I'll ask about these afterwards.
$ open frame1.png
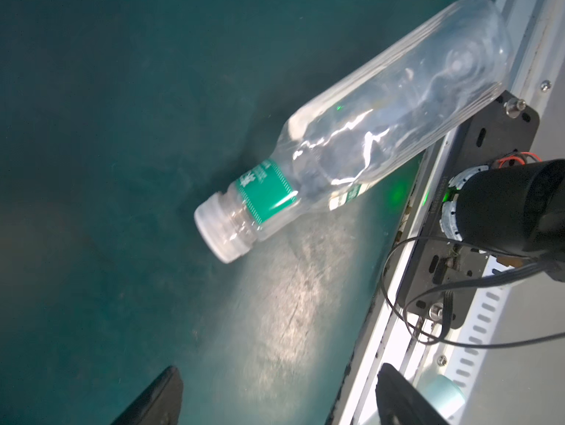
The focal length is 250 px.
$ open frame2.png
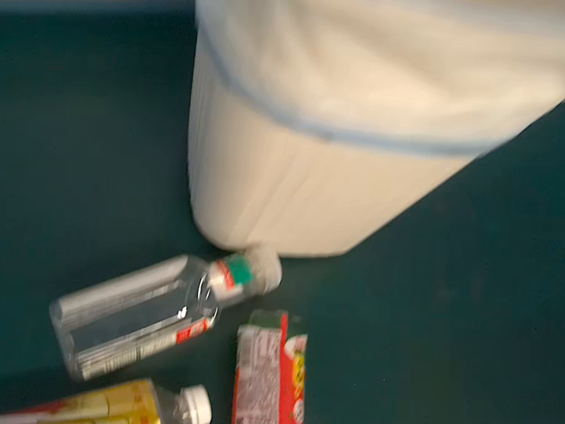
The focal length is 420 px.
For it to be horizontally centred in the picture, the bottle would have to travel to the right.
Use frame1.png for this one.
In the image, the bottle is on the right.
